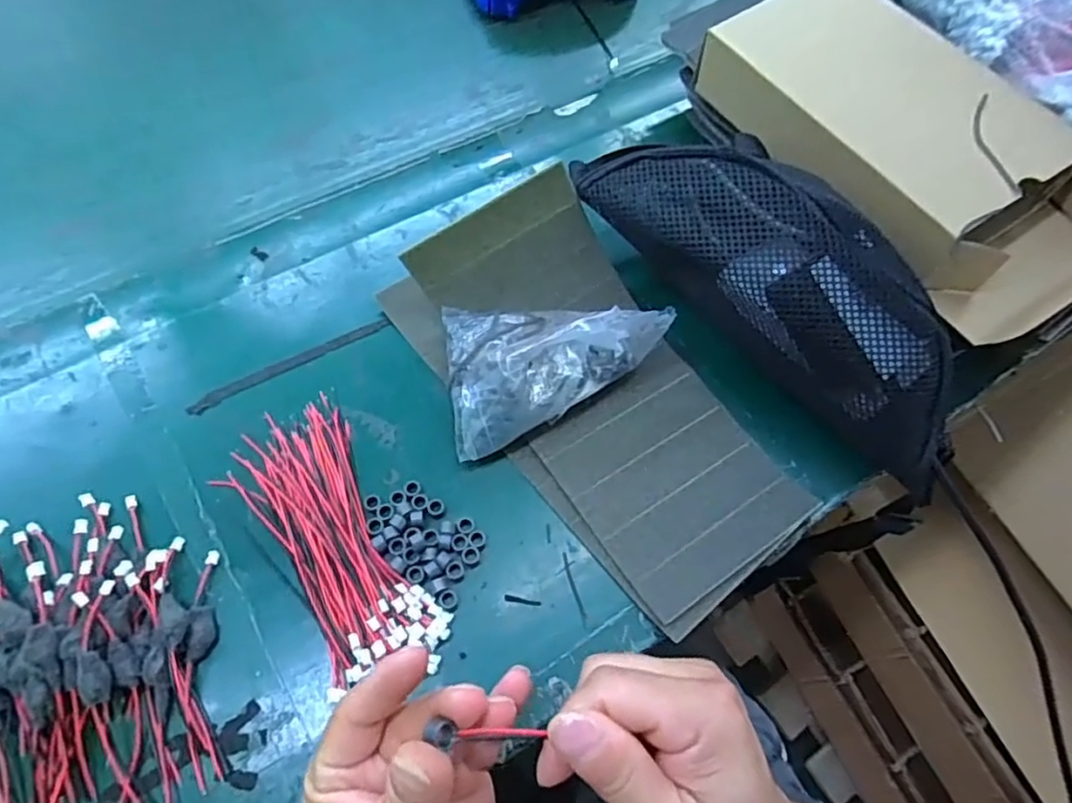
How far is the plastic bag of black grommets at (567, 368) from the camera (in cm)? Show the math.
Edge pixels: (441, 319), (675, 319)
True size ≈ 14.8 cm
Size in pixels = 675 − 441 = 234 px
Focal length ≈ 650 px
Distance = focal length × true size ÷ size in pixels = 650 × 14.8 ÷ 234 = 41.1 cm
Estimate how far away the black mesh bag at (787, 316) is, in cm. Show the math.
Edge pixels: (570, 163), (928, 498)
True size ≈ 31.9 cm
Size in pixels = √((928 − 570)² + (498 − 163)²) = 490 px
Distance = focal length × true size ÷ size in pixels = 650 × 31.9 ÷ 490 = 42.3 cm
